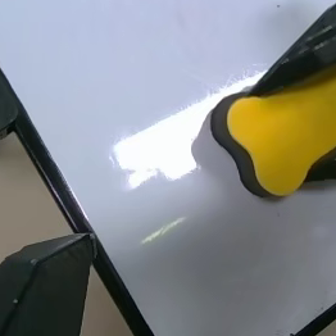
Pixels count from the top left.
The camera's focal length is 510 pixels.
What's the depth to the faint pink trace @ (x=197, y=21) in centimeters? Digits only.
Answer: 18.3
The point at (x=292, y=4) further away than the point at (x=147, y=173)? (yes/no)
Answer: yes
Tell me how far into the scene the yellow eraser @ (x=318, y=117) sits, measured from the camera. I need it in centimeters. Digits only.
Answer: 15.9
